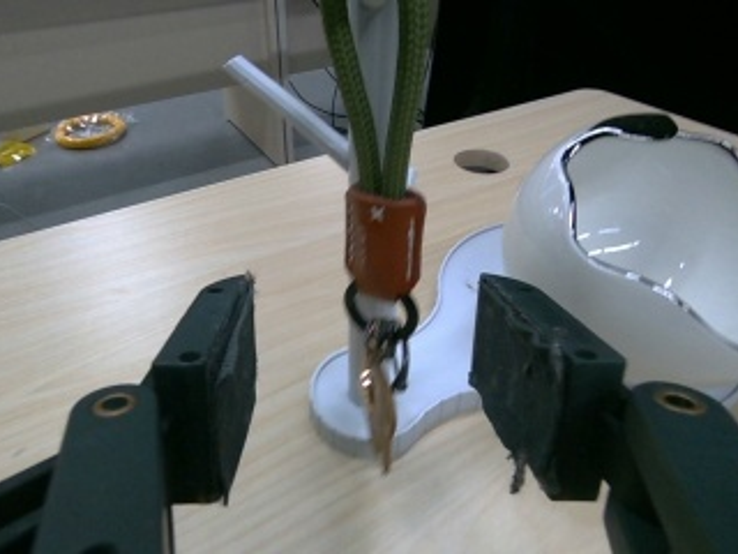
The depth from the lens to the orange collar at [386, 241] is fifteen centimetres.
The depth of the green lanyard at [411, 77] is fourteen centimetres.
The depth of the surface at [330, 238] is thirty-seven centimetres.
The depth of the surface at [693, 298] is twenty-eight centimetres.
